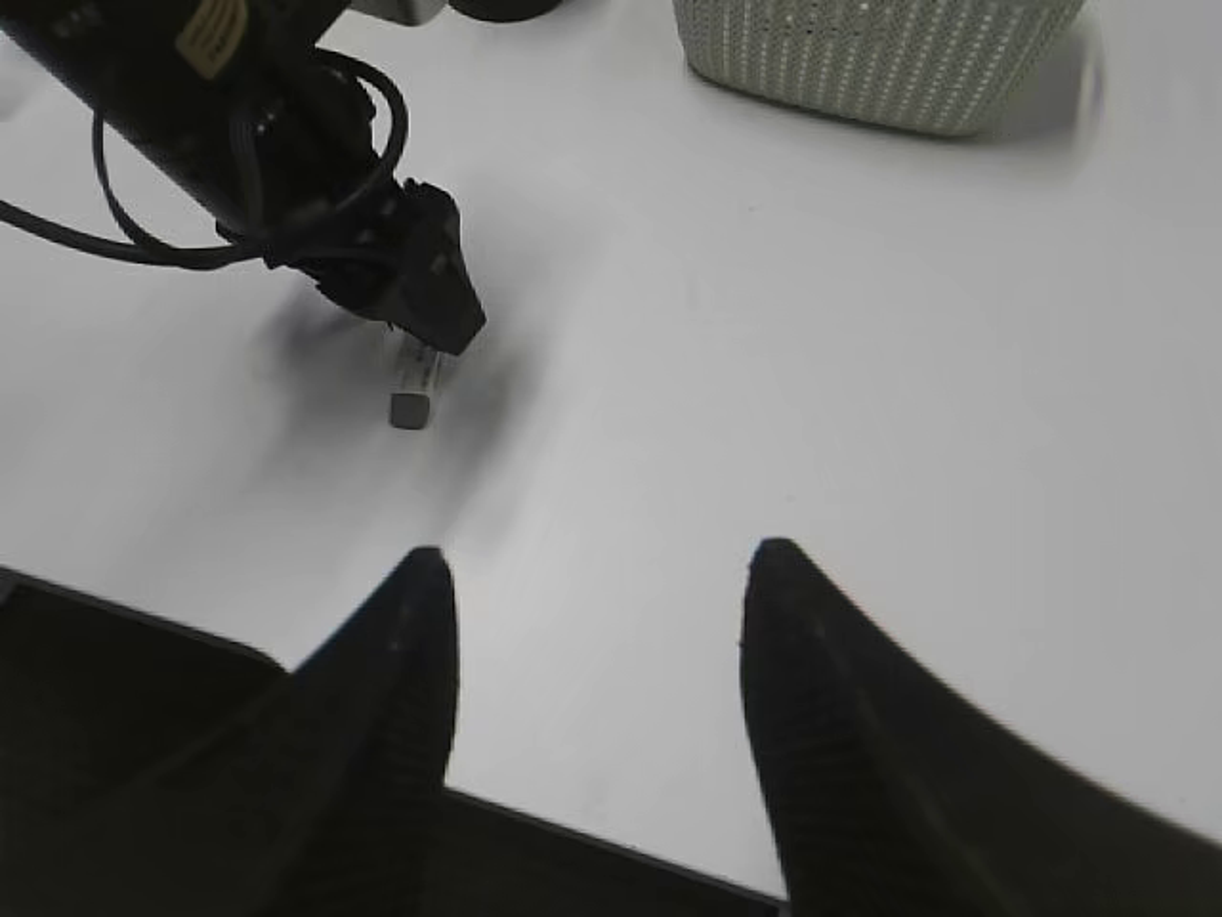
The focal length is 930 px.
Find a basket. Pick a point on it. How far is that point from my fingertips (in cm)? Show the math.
Where the fingertips would meet: pixel (606, 620), depth ≈ 12.1 cm
Basket: pixel (913, 65), depth ≈ 42.7 cm
Ahead = object depth - fingertip depth = 42.7 - 12.1 = 30.6 cm
Right of the fingertips ≈ 13.6 cm
Down from the fingertips ≈ -18.7 cm
Straight-line distance = √(ahead² + right² + down²) = √(30.6² + 13.6² + (-18.7)²) = 38.4 cm
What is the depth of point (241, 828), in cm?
6.3
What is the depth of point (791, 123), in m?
0.470
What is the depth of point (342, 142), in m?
0.276
